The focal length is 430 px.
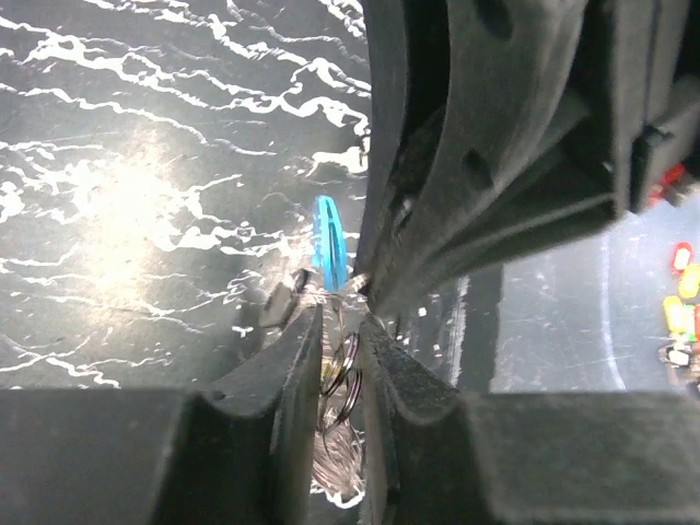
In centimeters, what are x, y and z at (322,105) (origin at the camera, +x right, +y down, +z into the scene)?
(-1.9, -15.4, 41.2)

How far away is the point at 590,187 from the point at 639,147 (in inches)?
0.79

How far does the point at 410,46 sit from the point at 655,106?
45mm

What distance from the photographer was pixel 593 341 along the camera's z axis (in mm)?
514

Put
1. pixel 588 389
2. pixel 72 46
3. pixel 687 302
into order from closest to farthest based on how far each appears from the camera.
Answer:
pixel 72 46
pixel 588 389
pixel 687 302

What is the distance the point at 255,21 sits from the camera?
39.7cm

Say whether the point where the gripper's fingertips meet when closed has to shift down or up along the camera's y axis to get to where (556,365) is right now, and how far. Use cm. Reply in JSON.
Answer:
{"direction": "down", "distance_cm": 9.6}

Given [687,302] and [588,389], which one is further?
[687,302]

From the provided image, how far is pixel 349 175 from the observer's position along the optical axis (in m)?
0.414

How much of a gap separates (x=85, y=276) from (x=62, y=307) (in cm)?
2.8

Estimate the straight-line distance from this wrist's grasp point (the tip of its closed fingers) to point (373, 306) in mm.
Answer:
14

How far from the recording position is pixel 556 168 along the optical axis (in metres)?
0.108

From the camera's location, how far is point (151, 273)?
34.1cm

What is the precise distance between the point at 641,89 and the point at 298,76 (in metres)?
0.384

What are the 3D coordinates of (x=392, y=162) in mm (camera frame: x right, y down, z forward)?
(13, -26, 109)

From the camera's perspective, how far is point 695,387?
22.38 inches

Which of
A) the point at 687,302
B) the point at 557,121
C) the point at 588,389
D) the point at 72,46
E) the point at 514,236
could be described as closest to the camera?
the point at 557,121

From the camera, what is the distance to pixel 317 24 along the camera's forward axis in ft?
1.381

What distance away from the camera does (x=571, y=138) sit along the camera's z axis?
101mm

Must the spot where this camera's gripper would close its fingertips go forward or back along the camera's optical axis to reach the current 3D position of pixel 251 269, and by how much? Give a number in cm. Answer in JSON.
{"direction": "forward", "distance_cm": 22.0}

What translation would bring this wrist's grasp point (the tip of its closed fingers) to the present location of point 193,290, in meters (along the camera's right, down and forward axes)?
(-0.120, 0.001, 0.201)

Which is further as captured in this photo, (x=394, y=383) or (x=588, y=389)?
(x=588, y=389)

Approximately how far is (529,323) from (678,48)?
1.498 ft

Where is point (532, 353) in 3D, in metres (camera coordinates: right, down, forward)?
(0.211, 0.098, 0.474)

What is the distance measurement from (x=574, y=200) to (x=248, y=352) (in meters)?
0.304

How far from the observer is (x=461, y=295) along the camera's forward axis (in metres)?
0.445
